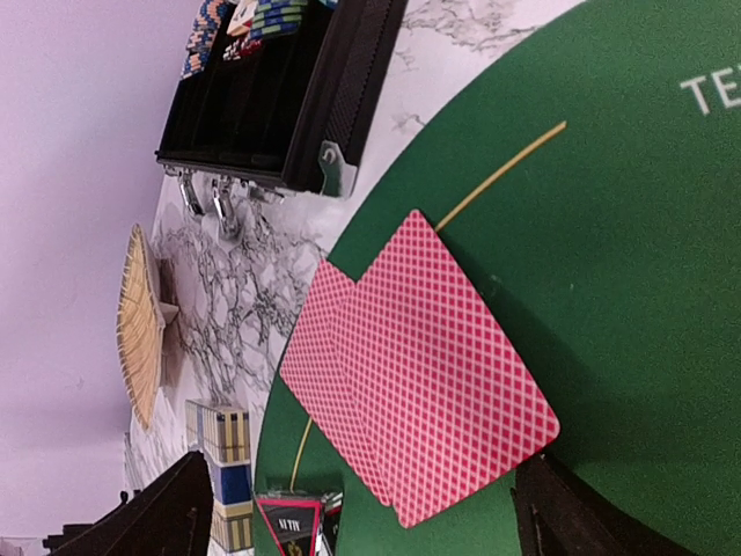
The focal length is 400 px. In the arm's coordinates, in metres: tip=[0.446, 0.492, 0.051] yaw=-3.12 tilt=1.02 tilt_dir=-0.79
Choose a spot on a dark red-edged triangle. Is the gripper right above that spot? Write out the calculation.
Dark red-edged triangle: pixel (292, 520)
Where the gripper would land: (439, 455)
Gap right in the picture ≈ -0.075 m
Gap up in the picture ≈ -0.044 m
Picture right, in the arm's axes = (cos(yaw), sin(yaw)) = (cos(-3.12), sin(-3.12)) = (-1.000, -0.022)
Picture up, in the arm's axes = (-sin(yaw), cos(yaw)) = (0.022, -1.000)
Move = gap right * picture right + gap up * picture up = -0.075 * (-1.000, -0.022) + (-0.044) * (0.022, -1.000) = (0.074, 0.046) m
Goal = tip + move = (0.446, 0.492) + (0.074, 0.046) = (0.520, 0.538) m
Distance to move = sqrt(0.074^2 + 0.046^2) = 0.087 m
Lined up (within 0.02 m)? 0.087 >= 0.02, so no
